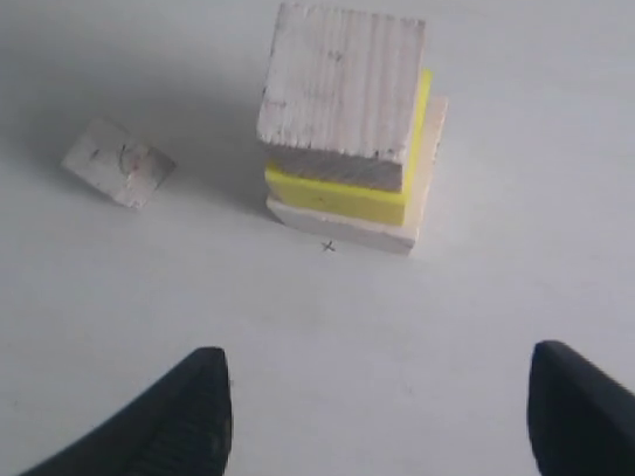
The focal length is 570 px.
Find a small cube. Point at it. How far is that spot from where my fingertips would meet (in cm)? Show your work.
Where the fingertips would meet: pixel (379, 388), depth: about 12.0 cm
Small cube: pixel (108, 158), depth: about 34.9 cm
Ahead = object depth - fingertip depth = 34.9 - 12.0 = 22.9 cm
Right of the fingertips: about -16.0 cm
Down from the fingertips: about -7.5 cm
Straight-line distance = sqrt(ahead^2 + right^2 + down^2) = sqrt(22.9^2 + (-16.0)^2 + (-7.5)^2) = 28.9 cm
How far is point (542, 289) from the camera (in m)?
0.366
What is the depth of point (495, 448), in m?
0.354
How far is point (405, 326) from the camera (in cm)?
36.4
